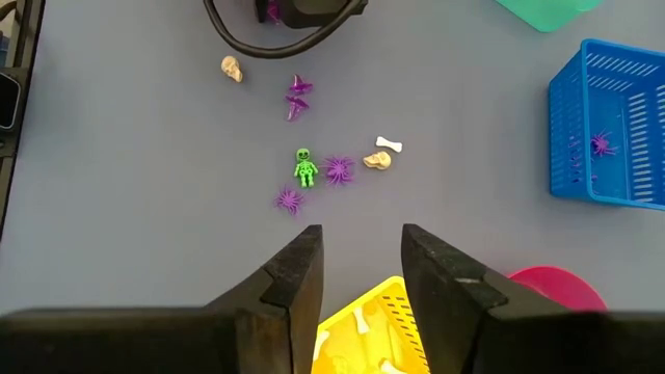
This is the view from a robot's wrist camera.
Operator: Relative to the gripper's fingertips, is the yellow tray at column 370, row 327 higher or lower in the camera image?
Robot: lower
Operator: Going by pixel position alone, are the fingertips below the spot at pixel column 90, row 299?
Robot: no
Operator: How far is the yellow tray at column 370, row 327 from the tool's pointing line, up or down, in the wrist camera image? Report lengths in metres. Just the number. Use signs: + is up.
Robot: -0.160
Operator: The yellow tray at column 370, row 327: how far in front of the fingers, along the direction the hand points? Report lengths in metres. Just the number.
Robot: 0.133
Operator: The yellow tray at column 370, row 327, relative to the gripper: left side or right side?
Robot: right
